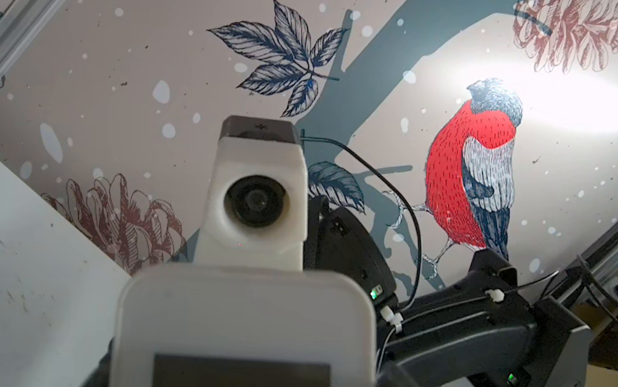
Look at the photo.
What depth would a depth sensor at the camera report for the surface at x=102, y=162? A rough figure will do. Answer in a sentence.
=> It's about 649mm away.
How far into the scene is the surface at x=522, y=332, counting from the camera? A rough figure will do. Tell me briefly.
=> 358mm from the camera.
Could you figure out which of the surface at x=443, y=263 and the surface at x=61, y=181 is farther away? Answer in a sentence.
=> The surface at x=443, y=263 is the farther one.
